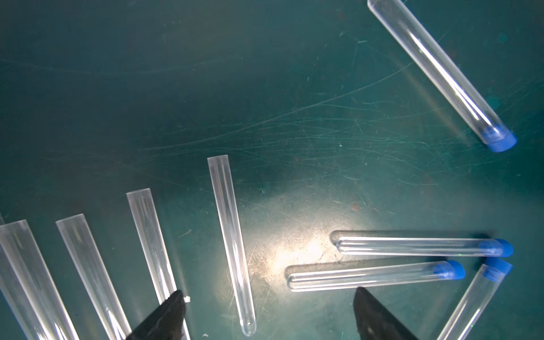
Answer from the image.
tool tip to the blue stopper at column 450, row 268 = 19.5 centimeters
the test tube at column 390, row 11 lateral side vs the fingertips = Right
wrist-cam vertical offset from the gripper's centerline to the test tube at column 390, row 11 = 12.8 centimeters up
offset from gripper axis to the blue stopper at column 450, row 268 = 17.3 centimeters right, 6.5 centimeters down
